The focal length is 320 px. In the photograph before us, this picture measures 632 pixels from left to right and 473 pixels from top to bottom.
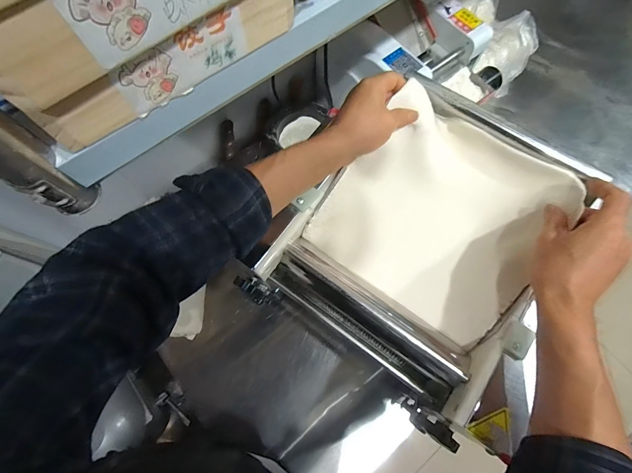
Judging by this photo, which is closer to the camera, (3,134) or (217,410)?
(3,134)

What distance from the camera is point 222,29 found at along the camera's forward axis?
0.23m

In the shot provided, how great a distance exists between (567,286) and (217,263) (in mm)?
372

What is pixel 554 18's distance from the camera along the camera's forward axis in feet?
4.29

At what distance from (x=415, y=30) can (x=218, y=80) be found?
623 mm

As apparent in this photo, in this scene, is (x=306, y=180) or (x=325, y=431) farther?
(x=325, y=431)

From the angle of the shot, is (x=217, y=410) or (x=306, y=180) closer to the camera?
(x=306, y=180)

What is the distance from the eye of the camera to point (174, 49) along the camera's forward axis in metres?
0.21

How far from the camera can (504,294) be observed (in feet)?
1.42

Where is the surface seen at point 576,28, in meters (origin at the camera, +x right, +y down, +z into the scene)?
(1.075, -0.860, 1.314)

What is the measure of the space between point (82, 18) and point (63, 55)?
2.4 cm

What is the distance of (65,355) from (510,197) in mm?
523

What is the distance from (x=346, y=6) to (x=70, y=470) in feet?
1.43

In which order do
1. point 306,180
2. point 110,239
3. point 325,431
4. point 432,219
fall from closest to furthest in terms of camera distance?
point 110,239, point 306,180, point 432,219, point 325,431

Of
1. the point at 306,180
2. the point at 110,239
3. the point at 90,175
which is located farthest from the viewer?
the point at 306,180

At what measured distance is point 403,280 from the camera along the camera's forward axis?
502 millimetres

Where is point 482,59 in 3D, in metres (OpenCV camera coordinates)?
(0.447, -0.474, 0.853)

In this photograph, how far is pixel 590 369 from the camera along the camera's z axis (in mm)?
294

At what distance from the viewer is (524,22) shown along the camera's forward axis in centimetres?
90.9

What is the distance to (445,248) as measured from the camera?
479 millimetres

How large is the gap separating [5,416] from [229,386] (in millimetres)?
565

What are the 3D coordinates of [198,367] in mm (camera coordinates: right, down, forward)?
(-262, 293, 711)

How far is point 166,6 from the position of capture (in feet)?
0.59
